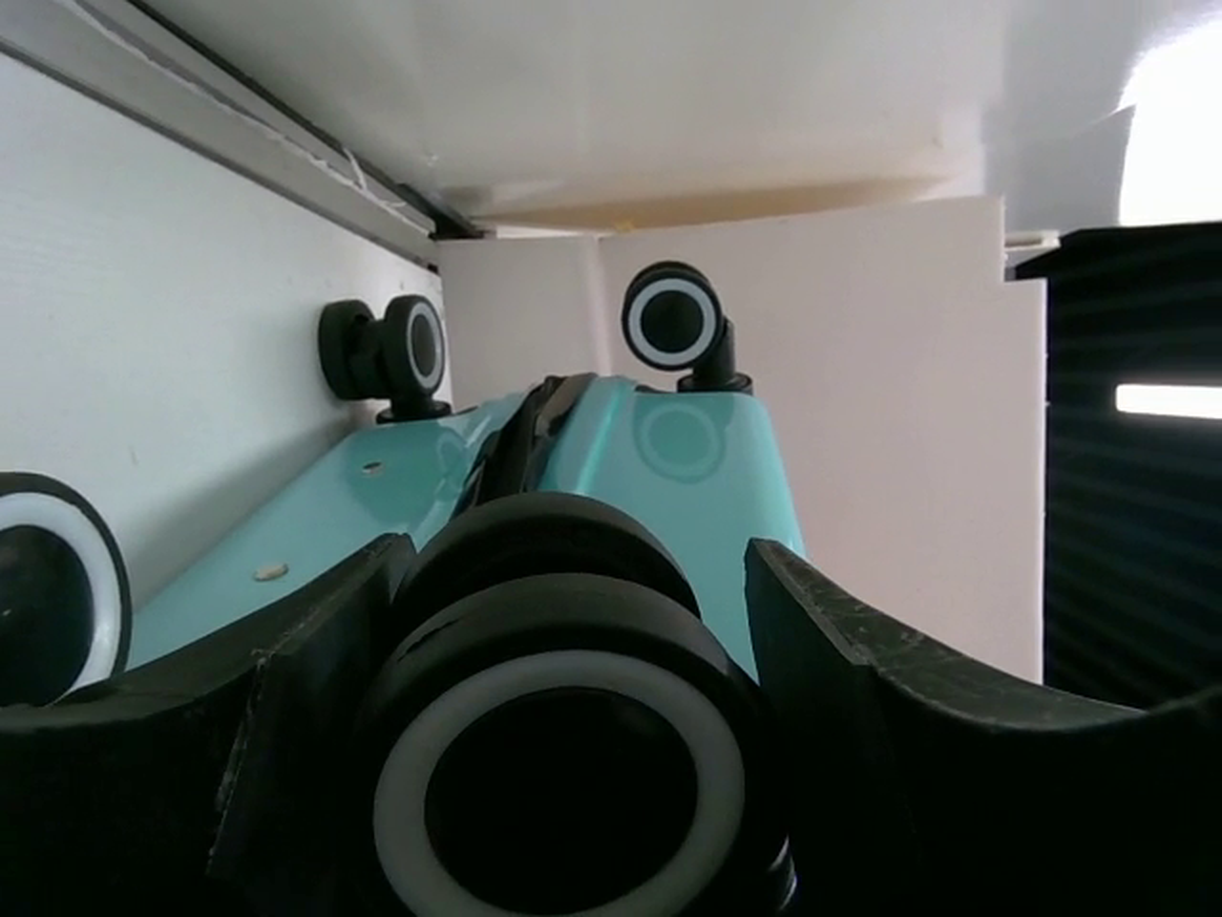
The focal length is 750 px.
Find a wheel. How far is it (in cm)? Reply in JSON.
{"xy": [558, 784], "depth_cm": 9.2}
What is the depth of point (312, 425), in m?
0.363
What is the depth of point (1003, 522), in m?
0.703
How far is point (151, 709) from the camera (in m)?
0.064
